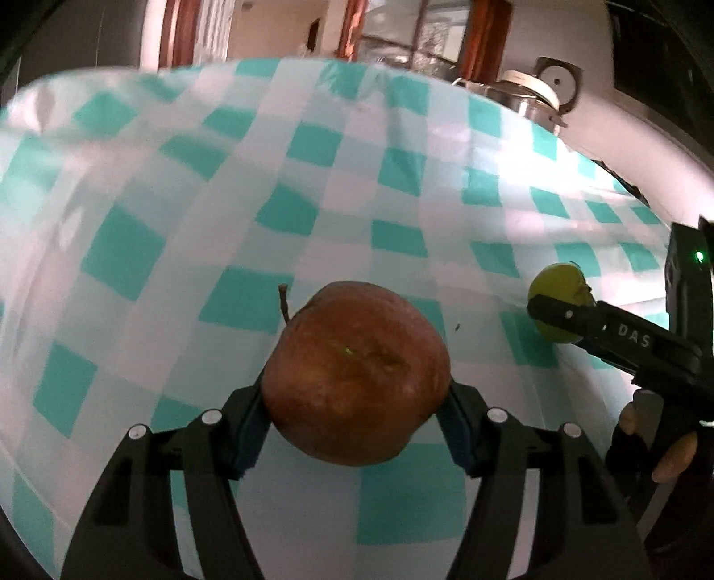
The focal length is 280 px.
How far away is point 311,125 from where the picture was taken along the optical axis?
0.286 m

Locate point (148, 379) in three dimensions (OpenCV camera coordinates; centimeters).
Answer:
(-11.8, 4.8, 11.8)

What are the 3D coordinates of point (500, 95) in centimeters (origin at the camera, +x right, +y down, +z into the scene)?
(50.5, -69.9, 67.6)

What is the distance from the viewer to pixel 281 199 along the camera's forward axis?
244 mm

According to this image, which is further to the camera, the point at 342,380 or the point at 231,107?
the point at 231,107

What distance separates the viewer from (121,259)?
0.143 metres

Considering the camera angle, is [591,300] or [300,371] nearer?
[300,371]

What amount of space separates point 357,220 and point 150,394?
0.238 m

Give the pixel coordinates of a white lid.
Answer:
(537, 85)

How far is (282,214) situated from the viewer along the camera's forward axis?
24.3cm

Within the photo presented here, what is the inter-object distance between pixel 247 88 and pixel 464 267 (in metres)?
0.339

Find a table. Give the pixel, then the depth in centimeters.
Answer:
[402, 187], 31.7 centimeters

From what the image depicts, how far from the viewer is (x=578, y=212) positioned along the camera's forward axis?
29.8 centimetres

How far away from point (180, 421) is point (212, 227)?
0.150m

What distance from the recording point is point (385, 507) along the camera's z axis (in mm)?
98

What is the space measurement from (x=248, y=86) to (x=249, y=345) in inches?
12.69

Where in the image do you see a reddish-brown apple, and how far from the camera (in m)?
[357, 375], 0.070 m

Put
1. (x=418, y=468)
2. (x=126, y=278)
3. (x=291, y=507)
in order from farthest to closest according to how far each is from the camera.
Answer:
1. (x=126, y=278)
2. (x=418, y=468)
3. (x=291, y=507)

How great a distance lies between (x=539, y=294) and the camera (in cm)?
17.5

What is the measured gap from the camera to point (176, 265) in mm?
175
